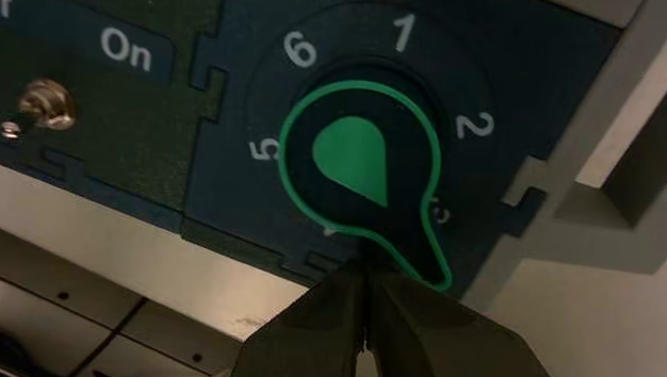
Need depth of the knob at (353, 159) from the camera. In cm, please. 11.4 centimeters
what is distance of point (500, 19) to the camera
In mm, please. 114 millimeters
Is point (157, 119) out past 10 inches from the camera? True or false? false
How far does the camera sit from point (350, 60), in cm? 12.5 centimeters
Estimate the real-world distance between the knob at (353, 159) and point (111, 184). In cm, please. 9.4 centimeters
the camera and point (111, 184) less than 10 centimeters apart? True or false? false
